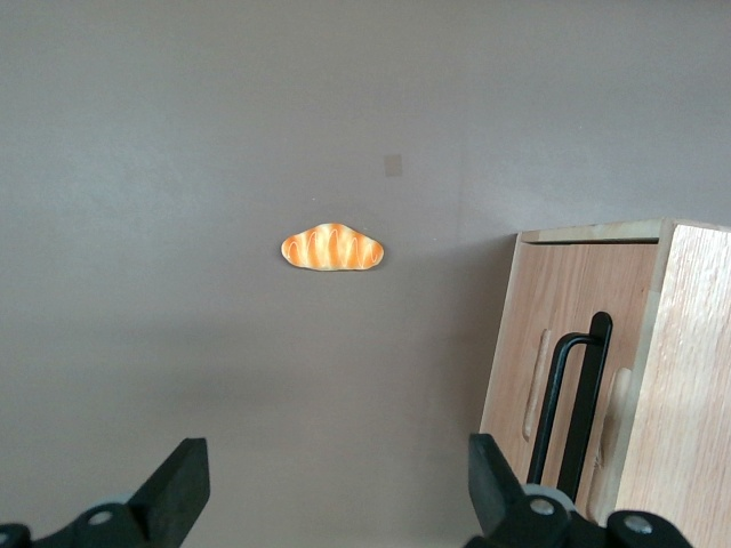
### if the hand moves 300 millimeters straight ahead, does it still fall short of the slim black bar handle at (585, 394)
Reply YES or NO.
NO.

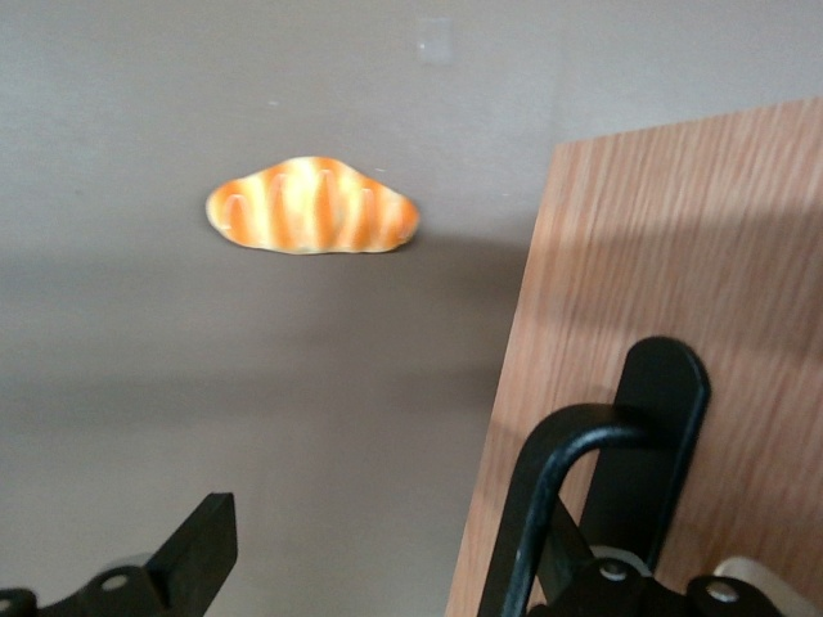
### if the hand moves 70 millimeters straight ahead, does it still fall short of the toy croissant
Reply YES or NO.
YES.

